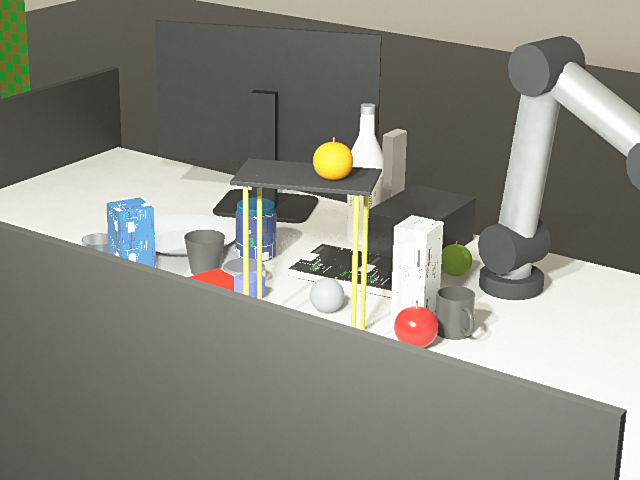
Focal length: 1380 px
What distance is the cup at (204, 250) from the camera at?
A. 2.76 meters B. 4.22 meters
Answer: A
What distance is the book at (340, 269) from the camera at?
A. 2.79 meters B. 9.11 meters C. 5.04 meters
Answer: A
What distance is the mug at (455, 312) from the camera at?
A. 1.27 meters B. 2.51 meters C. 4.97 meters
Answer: B
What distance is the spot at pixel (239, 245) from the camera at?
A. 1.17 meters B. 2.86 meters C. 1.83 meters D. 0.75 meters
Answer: B
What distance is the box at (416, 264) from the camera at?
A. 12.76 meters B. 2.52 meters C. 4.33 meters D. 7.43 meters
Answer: B
